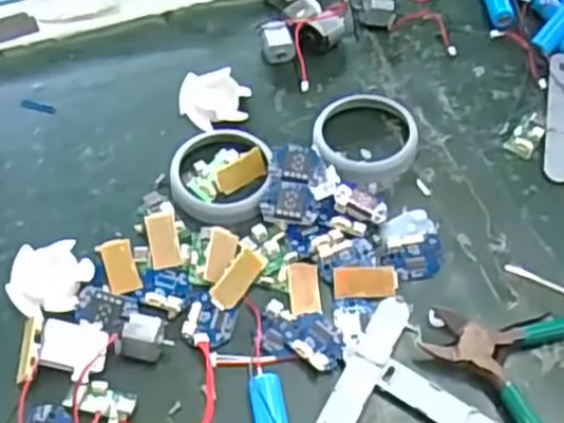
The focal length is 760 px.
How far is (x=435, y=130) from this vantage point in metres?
0.44

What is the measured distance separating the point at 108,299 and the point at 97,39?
0.614 feet

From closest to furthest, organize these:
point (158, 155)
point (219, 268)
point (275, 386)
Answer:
1. point (275, 386)
2. point (219, 268)
3. point (158, 155)

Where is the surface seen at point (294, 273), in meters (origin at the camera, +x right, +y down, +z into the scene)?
(0.006, 0.031, 0.380)

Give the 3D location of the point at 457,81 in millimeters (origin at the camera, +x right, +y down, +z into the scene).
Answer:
(106, -78, 464)

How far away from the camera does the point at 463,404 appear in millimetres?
342

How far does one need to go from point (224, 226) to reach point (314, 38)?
0.14 meters

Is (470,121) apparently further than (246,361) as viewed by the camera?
Yes

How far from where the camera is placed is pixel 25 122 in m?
0.44

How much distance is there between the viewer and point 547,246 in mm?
398

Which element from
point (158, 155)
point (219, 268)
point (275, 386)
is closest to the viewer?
point (275, 386)

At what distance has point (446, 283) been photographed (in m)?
0.38

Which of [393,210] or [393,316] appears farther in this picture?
[393,210]

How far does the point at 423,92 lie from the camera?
0.46m

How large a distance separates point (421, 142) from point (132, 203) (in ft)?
0.54

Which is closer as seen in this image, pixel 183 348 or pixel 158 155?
pixel 183 348

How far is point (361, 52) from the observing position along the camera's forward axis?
1.565 ft

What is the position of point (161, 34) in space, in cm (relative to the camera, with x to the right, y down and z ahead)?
(-7.6, -11.2, 47.8)

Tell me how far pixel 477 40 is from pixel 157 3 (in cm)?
20.6

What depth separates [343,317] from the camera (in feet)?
1.20

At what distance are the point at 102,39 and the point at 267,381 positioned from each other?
251mm

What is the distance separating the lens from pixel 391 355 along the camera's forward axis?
35.4 centimetres

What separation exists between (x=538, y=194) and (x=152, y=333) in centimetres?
22.1
